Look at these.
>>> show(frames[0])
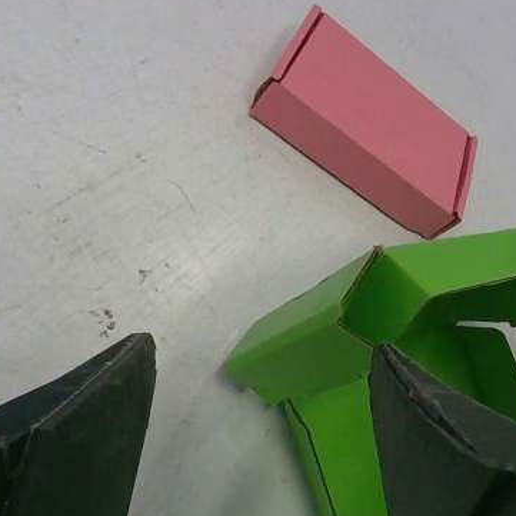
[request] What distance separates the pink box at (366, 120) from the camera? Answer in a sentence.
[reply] Its depth is about 30.4cm.
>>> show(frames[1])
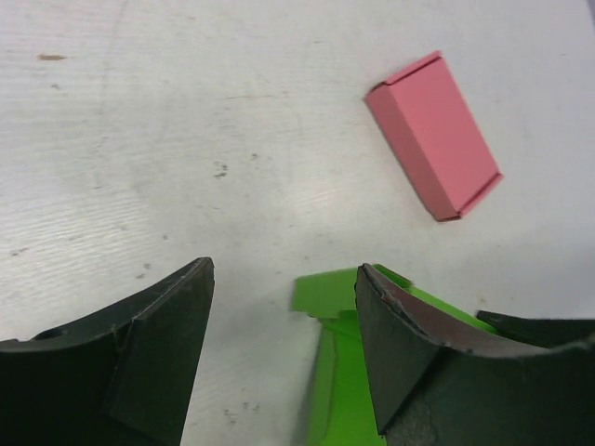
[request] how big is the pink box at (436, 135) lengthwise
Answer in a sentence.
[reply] I'd say 12.7cm.
